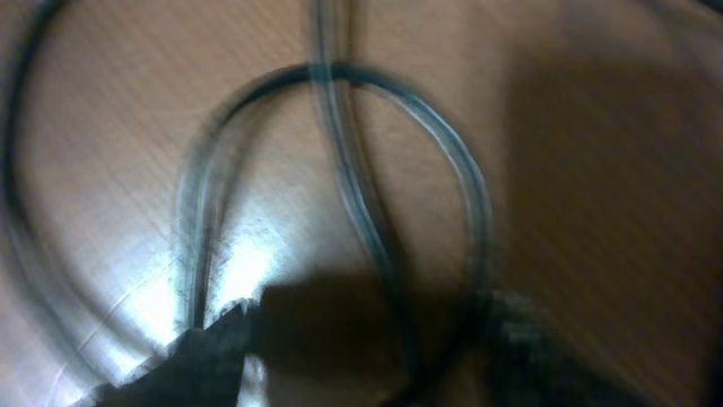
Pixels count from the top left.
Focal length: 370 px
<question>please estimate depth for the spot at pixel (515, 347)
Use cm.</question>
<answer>around 7.7 centimeters</answer>
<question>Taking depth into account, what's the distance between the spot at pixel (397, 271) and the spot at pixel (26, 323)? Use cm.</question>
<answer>around 10.4 centimeters</answer>
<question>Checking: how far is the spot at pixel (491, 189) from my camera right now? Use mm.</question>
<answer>around 96 millimeters</answer>
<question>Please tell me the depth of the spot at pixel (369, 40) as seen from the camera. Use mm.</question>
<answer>around 101 millimeters</answer>
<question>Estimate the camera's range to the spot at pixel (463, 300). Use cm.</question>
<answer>around 9.5 centimeters</answer>
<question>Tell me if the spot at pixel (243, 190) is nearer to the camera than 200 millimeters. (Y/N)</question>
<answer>Y</answer>
